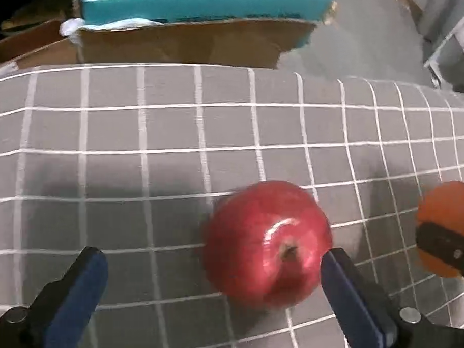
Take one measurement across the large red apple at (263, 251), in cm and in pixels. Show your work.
Real size ≈ 6.7 cm
Opposite edges: (246, 304), (287, 182)
Size in the image = √((287 − 246)² + (304 − 182)²) = 129 px
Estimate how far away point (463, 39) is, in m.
0.770
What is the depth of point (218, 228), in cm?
15.8
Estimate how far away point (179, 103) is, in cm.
21.8
